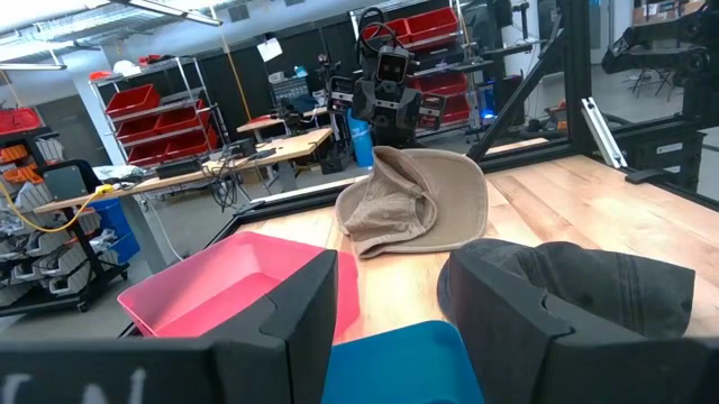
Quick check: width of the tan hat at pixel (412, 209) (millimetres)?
148 mm
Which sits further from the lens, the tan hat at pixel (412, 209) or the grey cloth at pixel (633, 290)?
the tan hat
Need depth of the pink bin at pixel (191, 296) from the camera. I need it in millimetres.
506 mm
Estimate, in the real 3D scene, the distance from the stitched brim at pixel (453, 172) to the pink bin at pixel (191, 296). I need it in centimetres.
41.3 cm
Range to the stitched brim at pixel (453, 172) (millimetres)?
533 mm
